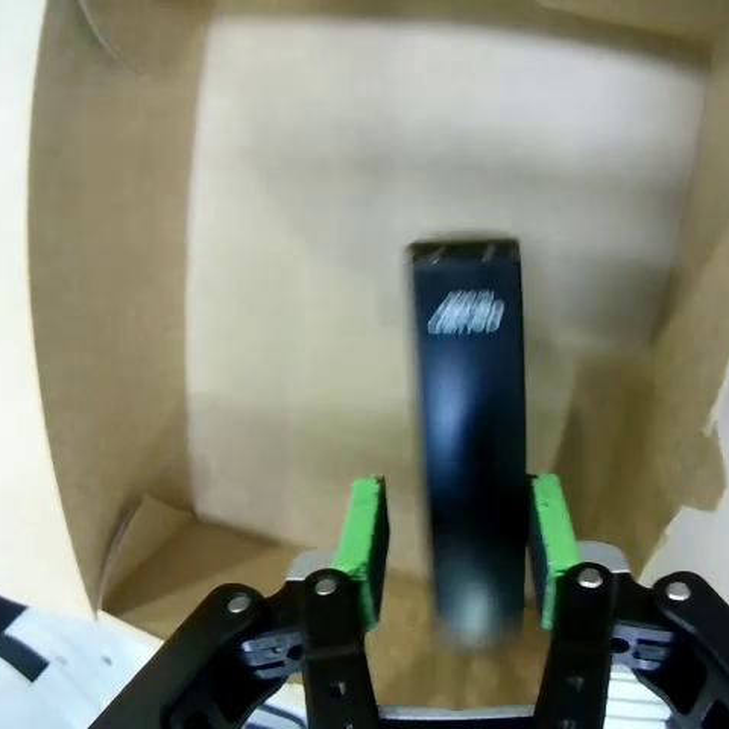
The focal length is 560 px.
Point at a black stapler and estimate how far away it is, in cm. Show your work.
Position in the image: (465, 378)
Endpoints: (422, 446), (525, 439)
Size in pixels = sqrt((525 - 422)**2 + (446 - 439)**2) = 103 px
Actual size ~ 2.9 cm
Depth = focal length * actual size / size in pixels = 560 * 2.9 / 103 = 15.8 cm
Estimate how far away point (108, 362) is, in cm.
17.3
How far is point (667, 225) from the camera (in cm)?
17.2
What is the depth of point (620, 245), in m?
0.177
